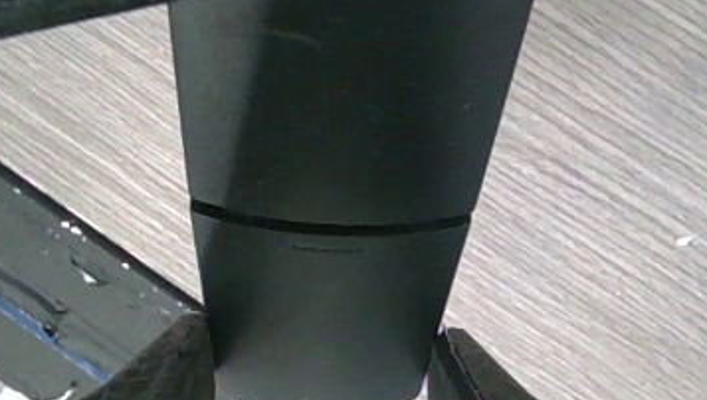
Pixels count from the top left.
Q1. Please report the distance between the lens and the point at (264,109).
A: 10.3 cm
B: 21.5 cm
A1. A

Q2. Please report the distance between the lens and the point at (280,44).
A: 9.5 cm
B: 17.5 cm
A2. A

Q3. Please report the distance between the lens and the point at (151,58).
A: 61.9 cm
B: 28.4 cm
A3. B

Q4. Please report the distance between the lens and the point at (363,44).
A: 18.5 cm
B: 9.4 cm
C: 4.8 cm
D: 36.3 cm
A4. B

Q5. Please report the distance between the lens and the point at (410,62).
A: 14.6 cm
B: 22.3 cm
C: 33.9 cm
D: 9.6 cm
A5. D

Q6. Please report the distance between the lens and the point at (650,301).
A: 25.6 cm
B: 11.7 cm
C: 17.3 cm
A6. A

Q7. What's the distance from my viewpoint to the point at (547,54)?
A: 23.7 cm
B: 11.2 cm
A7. A

